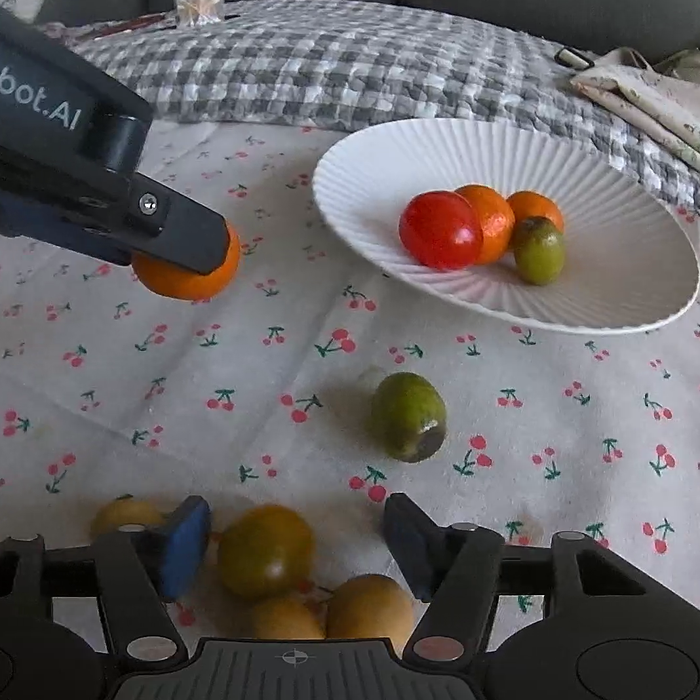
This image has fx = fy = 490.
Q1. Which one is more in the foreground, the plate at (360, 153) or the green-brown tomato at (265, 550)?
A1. The green-brown tomato is the nearer one.

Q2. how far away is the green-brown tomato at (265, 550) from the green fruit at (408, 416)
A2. Approximately 6.6 cm.

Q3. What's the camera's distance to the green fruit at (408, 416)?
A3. I'd estimate 16.3 cm.

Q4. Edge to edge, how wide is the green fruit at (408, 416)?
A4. I'd put it at 2.7 cm.

